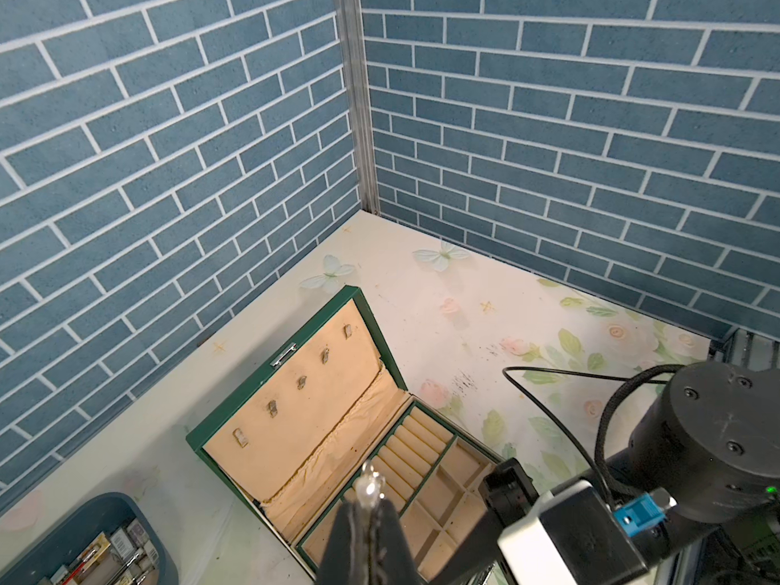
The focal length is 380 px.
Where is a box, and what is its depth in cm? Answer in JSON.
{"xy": [323, 411], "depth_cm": 46.4}
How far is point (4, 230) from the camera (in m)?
0.442
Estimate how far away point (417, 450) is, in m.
0.480
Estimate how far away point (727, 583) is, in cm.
38.6
